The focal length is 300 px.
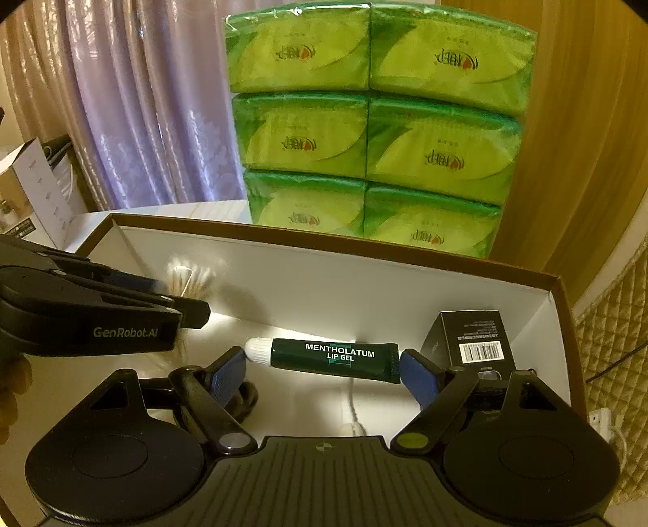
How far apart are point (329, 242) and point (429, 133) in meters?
0.135

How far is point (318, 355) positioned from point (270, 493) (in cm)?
9.3

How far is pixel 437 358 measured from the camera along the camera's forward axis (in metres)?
0.175

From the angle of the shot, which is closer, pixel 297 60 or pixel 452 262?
pixel 452 262

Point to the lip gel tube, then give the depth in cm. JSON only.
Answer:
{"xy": [332, 357], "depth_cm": 13.5}

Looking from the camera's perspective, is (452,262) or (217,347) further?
(217,347)

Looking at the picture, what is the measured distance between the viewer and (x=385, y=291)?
0.616 feet

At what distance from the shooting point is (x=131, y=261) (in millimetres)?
239

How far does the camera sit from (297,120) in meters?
0.241

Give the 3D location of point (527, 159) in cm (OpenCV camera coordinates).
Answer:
(27.7, -16.4, 31.7)

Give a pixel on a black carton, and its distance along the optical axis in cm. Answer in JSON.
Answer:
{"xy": [470, 337], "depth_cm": 16.3}

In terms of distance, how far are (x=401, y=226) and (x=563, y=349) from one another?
0.635ft

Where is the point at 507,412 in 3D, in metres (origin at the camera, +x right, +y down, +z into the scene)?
(0.046, 0.033, 0.061)

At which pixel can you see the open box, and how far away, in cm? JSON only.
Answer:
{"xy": [405, 260], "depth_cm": 16.6}

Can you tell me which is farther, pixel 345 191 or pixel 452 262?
pixel 345 191

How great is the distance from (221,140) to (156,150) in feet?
0.960

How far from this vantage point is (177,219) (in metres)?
0.191

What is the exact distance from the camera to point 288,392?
0.746 feet

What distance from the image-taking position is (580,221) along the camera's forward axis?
38.3 cm

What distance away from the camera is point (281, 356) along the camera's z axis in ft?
0.440
